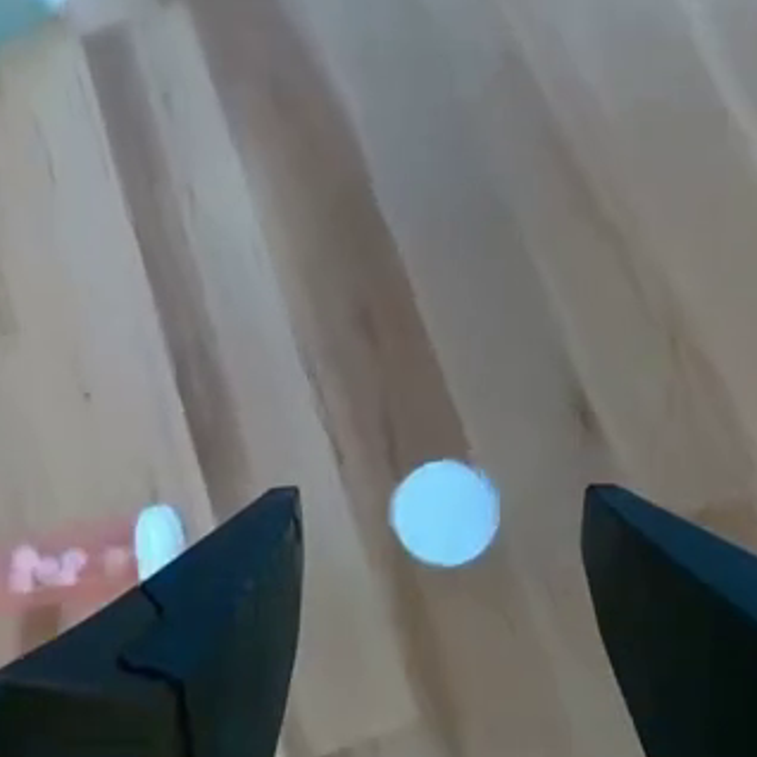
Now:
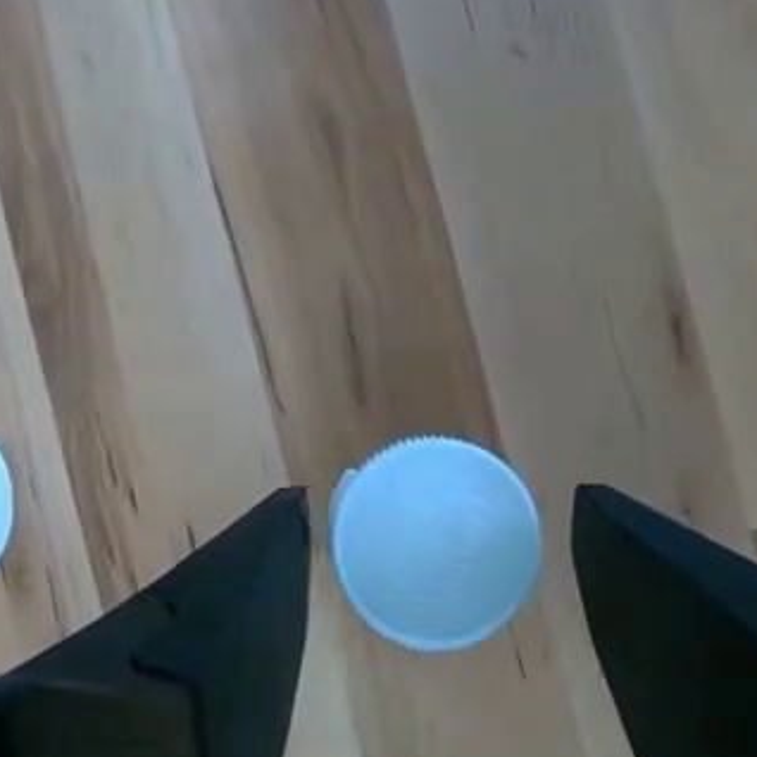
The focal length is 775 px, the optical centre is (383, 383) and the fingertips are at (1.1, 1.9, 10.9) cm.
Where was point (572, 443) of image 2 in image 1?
[530, 484]
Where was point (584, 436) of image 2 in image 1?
[538, 481]
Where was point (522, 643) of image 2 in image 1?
[509, 609]
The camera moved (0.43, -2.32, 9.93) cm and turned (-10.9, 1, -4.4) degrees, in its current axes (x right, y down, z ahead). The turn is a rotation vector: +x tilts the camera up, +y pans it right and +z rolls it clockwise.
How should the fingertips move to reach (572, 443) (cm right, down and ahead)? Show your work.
Same point in image 1: (530, 484)
Lens distortion: small
Without the rotation = (530, 484) rotated by (10.9, -1, 4.4) degrees = (512, 346)
Shift in y = 346 - 443 = -97 px
Pixels from centre = 346 - 383 = -37 px
Depth = (focal length × move down - pixels from centre × move ahead) / shift = (775 × (-2.32) - (-37) × 9.93) / (-97) = (-1798 - (-367.41)) / (-97) = -1430.59 / (-97) = 14.7 cm
Right of the camera = (x - centre x) × depth / focal length = (572 - 383) × 14.7 / 775 = 3.6 cm
Down from the camera = (y - centre y) × depth / focal length = (443 - 383) × 14.7 / 775 = 1.1 cm
From the fingertips = (right, down, depth) - fingertips = (3.6, 1.1, 14.7) - (1.1, 1.9, 10.9) = (2.5, -0.8, 3.8) cm
If I closed now, would that point be between the fingertips? no
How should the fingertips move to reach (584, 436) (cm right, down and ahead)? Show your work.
Same point in image 1: (538, 481)
Lens distortion: small
Without the rotation = (538, 481) rotated by (10.9, -1, 4.4) degrees = (521, 344)
Shift in y = 344 - 436 = -92 px
Pixels from centre = 344 - 383 = -39 px
Depth = (focal length × move down - pixels from centre × move ahead) / shift = (775 × (-2.32) - (-39) × 9.93) / (-92) = (-1798 - (-387.27)) / (-92) = -1410.73 / (-92) = 15.3 cm
Right of the camera = (x - centre x) × depth / focal length = (584 - 383) × 15.3 / 775 = 4.0 cm
Down from the camera = (y - centre y) × depth / focal length = (436 - 383) × 15.3 / 775 = 1.0 cm
From the fingertips = (right, down, depth) - fingertips = (4.0, 1.0, 15.3) - (1.1, 1.9, 10.9) = (2.9, -0.9, 4.4) cm
If I closed now, would that point be between the fingertips? no
